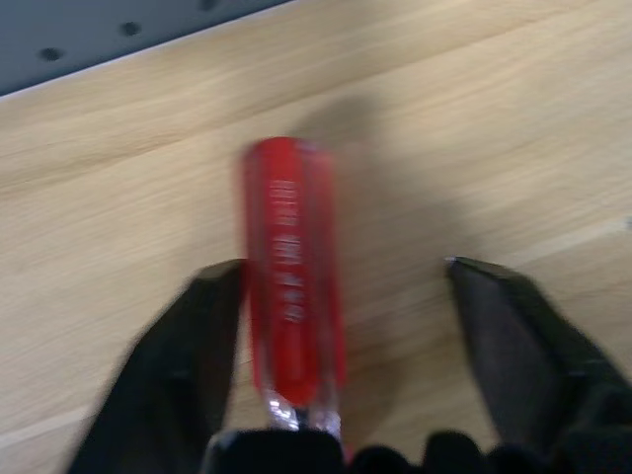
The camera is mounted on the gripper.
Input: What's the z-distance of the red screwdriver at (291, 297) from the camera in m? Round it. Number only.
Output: 0.09
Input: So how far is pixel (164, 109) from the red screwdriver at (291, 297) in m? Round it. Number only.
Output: 0.07
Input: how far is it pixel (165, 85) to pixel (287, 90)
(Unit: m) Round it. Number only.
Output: 0.04
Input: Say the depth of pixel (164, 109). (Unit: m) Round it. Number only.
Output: 0.12
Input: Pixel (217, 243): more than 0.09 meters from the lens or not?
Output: yes
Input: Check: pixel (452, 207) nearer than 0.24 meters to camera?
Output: yes
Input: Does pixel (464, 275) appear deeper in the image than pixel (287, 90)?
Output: no
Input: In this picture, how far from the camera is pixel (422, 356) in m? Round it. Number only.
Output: 0.10
